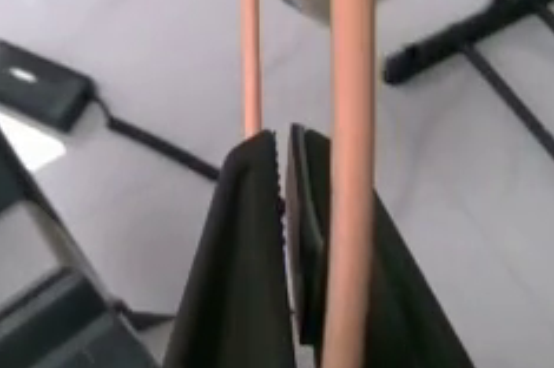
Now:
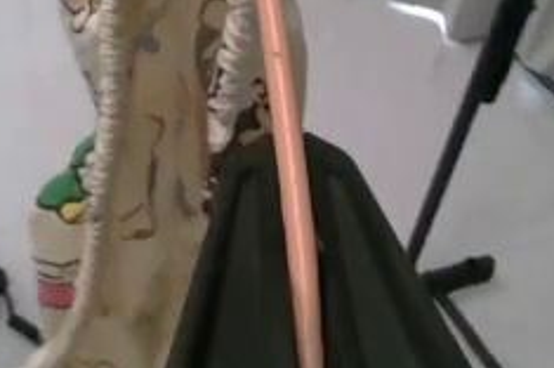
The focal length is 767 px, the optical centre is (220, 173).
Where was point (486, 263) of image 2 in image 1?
out of view
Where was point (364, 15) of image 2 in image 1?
out of view
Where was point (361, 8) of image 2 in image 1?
out of view
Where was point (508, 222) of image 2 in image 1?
out of view
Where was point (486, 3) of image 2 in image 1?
out of view
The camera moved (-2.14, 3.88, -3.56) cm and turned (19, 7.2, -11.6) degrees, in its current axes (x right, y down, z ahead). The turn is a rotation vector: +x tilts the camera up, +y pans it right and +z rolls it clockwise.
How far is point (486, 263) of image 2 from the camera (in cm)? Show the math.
Same point in image 1: out of view, so can't triangulate
Estimated depth ≈ 136.5 cm
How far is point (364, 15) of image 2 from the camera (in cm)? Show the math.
Same point in image 1: out of view, so can't triangulate
Estimated depth ≈ 198.1 cm
